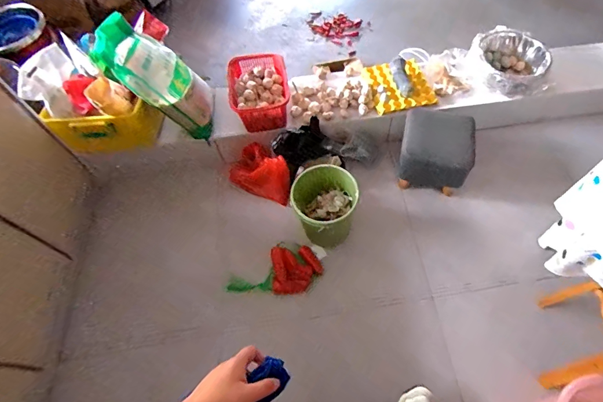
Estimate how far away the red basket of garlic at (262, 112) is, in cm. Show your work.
Opposite edges: (258, 54), (258, 132)
Actual size ≈ 33.6 cm
Size in pixels = 132 − 54 = 78 px
Focal length ≈ 370 px
Depth = focal length × actual size ÷ size in pixels = 370 × 33.6 ÷ 78 = 159.4 cm
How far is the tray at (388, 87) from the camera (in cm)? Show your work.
Opposite edges: (374, 106), (436, 94)
Actual size ≈ 29.1 cm
Size in pixels = √((436 − 374)² + (106 − 94)²) = 63 px
Depth = focal length × actual size ÷ size in pixels = 370 × 29.1 ÷ 63 = 170.9 cm
